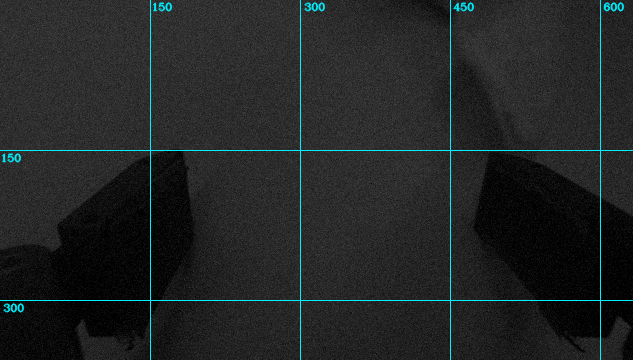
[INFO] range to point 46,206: 10 cm
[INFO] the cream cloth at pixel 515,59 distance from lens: 10 cm
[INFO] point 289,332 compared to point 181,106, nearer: point 289,332
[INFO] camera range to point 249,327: 9 cm
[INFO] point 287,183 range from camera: 11 cm
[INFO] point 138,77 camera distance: 13 cm
